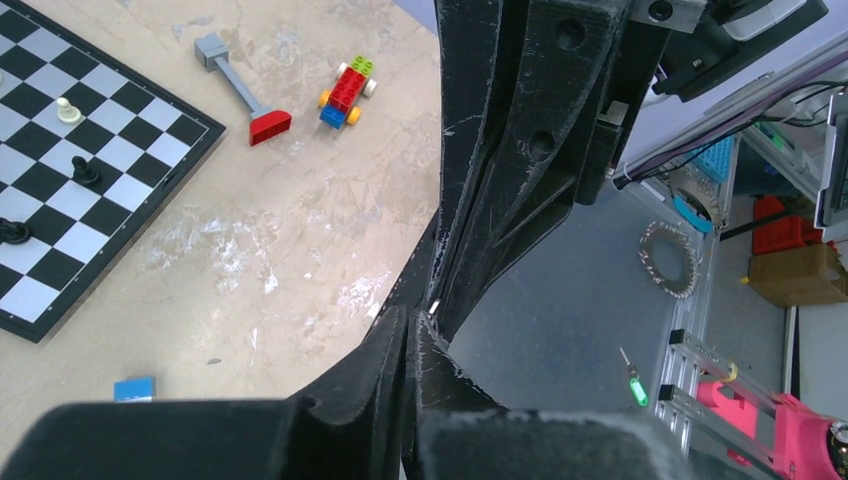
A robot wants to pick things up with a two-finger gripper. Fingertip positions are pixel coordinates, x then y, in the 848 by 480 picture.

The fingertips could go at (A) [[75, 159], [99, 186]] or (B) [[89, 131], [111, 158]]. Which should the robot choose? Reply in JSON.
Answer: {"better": "A", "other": "misses"}

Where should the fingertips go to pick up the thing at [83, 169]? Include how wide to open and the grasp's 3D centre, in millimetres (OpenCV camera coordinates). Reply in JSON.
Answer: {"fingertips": [[56, 192], [110, 157]], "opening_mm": 64, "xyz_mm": [-384, -77, 471]}

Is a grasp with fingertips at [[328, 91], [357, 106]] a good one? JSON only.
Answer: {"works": true}

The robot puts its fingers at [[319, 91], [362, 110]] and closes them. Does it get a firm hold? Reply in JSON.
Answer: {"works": true}

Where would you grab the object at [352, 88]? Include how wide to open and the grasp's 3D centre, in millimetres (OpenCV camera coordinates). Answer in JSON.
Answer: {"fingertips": [[324, 93], [356, 111]], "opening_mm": 52, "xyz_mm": [-133, -208, 632]}

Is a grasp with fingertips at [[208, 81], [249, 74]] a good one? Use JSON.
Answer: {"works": true}

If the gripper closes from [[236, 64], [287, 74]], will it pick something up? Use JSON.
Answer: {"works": false, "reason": "misses"}

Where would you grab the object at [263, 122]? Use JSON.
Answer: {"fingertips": [[223, 100], [256, 88]]}

